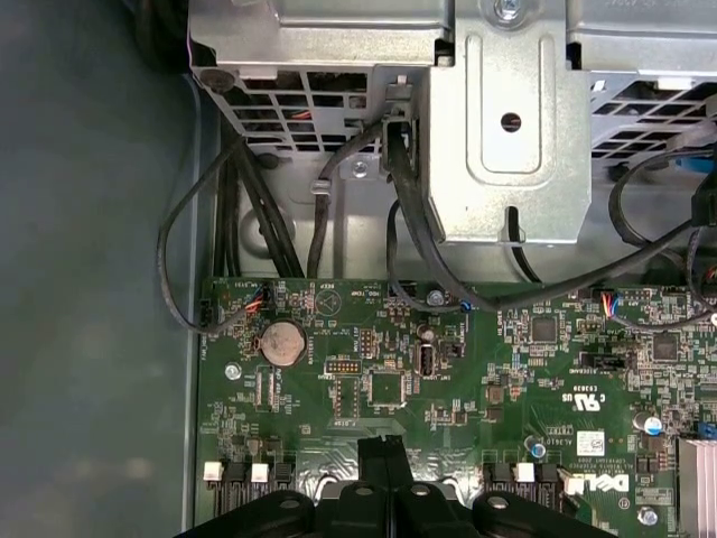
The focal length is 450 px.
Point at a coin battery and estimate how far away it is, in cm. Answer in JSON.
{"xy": [282, 341], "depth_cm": 20.3}
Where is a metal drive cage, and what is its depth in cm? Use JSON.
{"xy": [493, 111], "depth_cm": 13.1}
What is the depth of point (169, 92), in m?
0.18
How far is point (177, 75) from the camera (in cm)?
18.1
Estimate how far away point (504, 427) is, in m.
0.21
